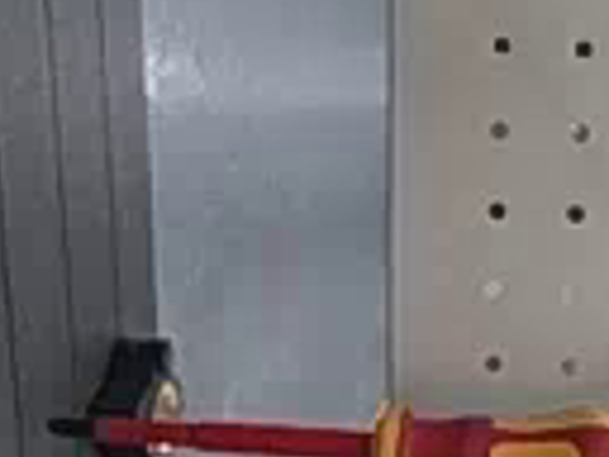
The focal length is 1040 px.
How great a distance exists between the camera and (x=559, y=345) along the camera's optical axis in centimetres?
38.0

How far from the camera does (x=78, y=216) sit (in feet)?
2.685

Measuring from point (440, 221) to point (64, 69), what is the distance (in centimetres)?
47.9

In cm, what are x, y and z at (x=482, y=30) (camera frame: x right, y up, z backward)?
(6.3, 7.0, -37.0)

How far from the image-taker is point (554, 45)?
1.197 ft

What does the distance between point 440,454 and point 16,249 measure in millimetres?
481

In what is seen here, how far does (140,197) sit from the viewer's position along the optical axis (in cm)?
92.3

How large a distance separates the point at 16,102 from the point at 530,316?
0.451 meters

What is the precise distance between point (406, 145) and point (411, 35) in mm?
38

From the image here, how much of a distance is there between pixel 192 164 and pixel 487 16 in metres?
0.767

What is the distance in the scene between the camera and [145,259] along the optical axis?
0.929 metres

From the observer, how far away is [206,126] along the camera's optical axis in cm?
114.4

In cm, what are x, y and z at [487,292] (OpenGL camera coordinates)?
(6.8, -2.4, -38.3)

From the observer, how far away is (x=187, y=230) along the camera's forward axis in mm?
1119

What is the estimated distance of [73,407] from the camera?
799 millimetres

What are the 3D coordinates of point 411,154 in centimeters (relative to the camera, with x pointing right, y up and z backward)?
(3.9, 2.7, -38.2)

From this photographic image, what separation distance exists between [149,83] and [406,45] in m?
0.680

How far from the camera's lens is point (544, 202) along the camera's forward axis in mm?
373
